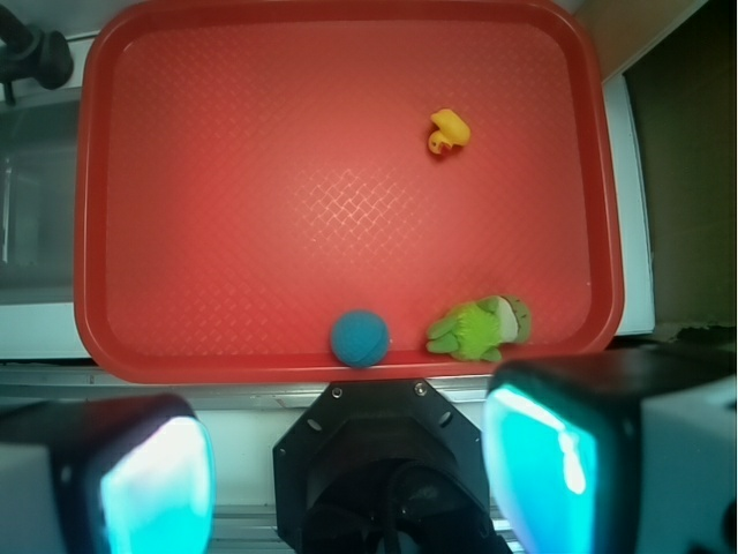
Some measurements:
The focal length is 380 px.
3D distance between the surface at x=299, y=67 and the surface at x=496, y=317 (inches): 9.6
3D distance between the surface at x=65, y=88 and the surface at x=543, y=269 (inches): 16.5
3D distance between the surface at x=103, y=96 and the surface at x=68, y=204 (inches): 3.6
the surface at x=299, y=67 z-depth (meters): 0.298
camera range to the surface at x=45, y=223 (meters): 0.287
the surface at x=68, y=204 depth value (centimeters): 28.8
